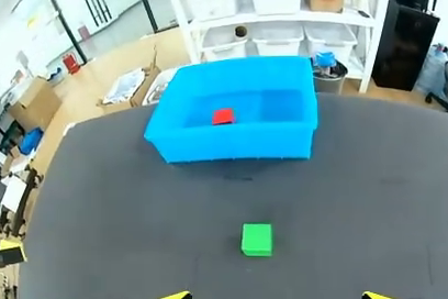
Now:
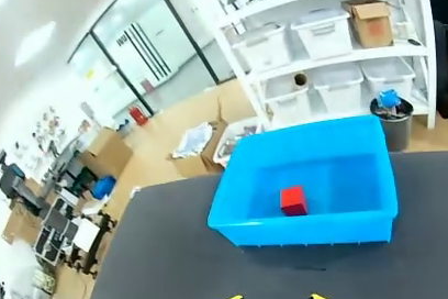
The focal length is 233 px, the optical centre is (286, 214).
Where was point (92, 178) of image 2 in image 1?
[20, 132]
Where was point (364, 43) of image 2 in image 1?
[312, 6]
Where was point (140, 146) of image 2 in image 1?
[69, 95]
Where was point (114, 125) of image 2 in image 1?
[46, 74]
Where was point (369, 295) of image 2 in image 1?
[291, 201]
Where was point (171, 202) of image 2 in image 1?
[106, 132]
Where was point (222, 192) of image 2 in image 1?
[160, 111]
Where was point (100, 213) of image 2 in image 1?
[27, 169]
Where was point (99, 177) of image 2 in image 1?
[27, 131]
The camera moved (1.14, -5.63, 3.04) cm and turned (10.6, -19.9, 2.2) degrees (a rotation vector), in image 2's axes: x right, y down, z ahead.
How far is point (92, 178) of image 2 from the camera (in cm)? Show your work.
Match in image 1: (20, 132)
Lens distortion: too large to triangulate
Estimated depth ≈ 248.7 cm
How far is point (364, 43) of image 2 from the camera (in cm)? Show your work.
Match in image 1: (312, 6)
Lens distortion: too large to triangulate
Estimated depth ≈ 92.0 cm
